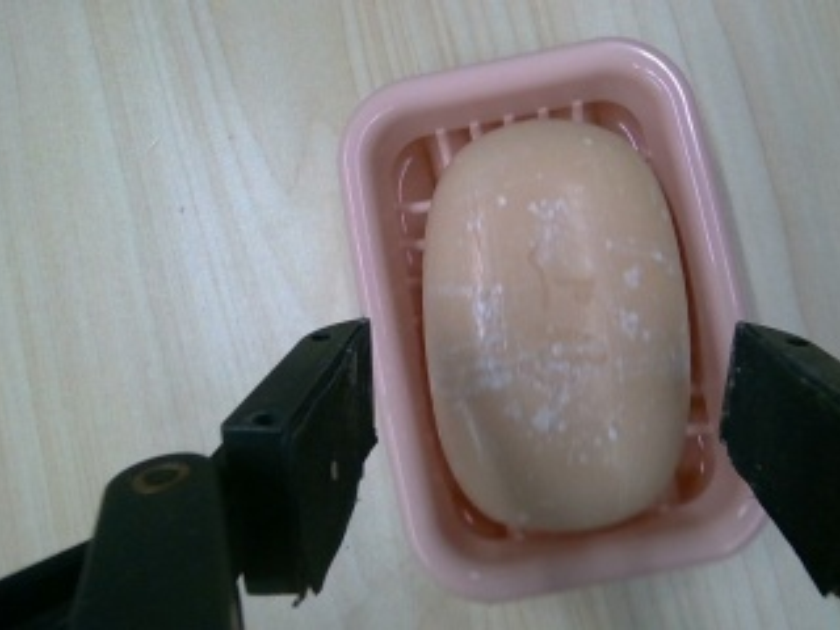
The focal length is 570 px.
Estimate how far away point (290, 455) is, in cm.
6.3
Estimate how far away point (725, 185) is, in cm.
16.4
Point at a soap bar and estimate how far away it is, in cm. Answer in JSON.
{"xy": [557, 332], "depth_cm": 11.8}
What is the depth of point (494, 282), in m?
0.120
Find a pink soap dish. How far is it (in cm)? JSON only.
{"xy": [602, 82], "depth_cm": 13.6}
